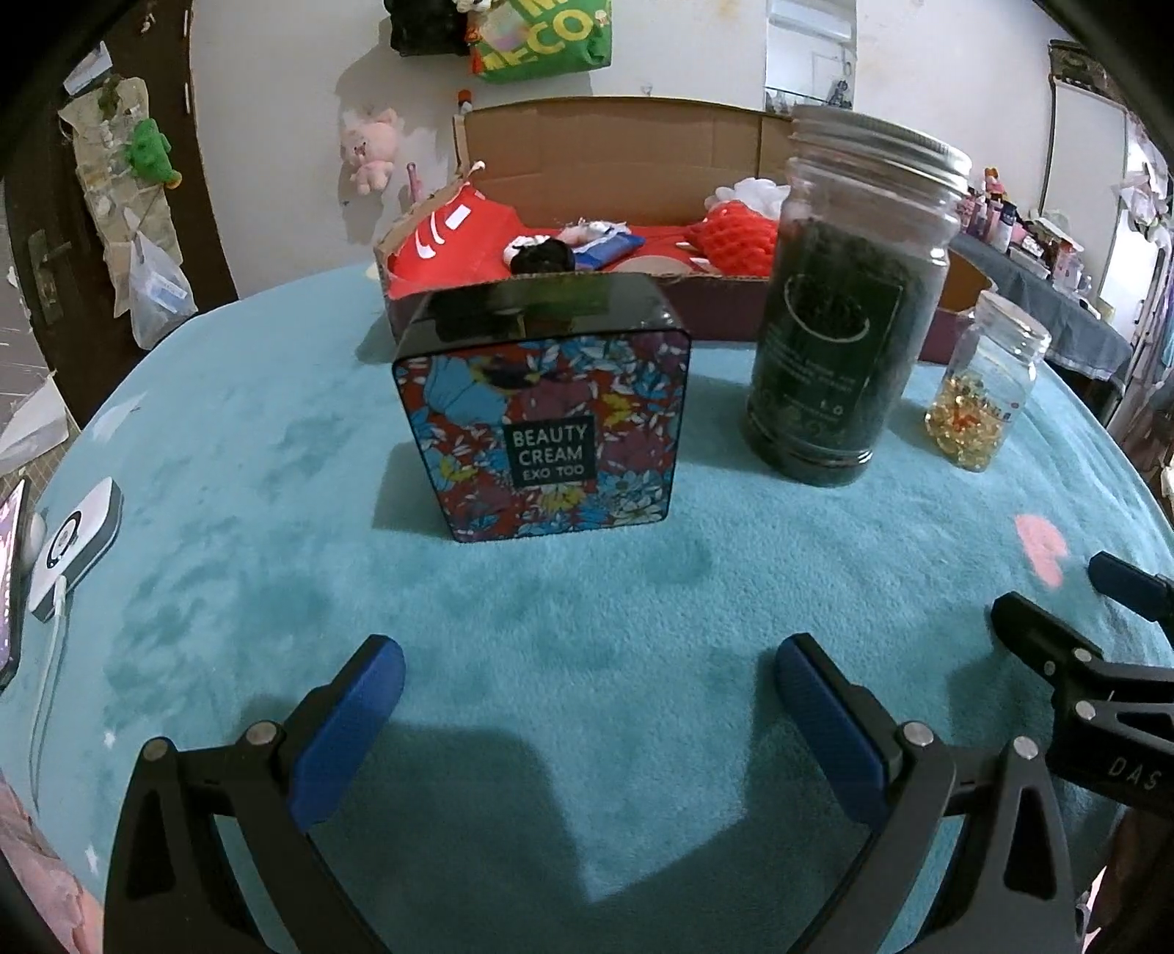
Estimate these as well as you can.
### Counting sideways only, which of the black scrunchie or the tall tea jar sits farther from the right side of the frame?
The black scrunchie

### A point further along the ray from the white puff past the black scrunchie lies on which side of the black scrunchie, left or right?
Left

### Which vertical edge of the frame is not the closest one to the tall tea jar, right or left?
Left

